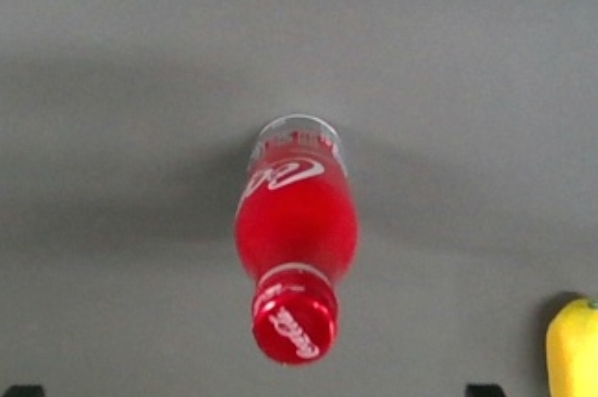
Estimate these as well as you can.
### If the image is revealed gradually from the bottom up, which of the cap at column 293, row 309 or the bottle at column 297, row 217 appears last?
the bottle

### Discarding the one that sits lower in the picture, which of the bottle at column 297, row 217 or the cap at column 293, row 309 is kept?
the bottle

